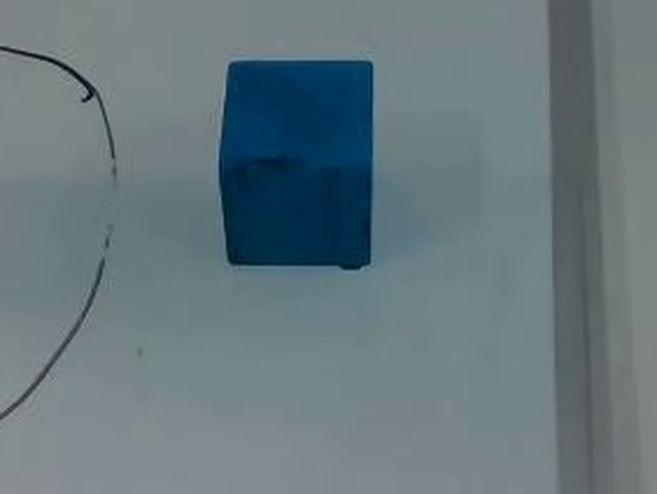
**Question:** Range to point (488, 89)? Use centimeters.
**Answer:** 54.0

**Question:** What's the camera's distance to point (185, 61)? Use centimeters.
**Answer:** 55.7

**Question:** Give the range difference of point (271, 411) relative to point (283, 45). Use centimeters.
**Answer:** -11.4

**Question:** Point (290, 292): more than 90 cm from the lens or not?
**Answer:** no

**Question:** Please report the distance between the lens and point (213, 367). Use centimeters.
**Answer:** 45.9

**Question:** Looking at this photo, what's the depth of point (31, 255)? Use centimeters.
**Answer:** 49.3

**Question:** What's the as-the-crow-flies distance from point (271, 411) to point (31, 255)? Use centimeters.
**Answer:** 10.9

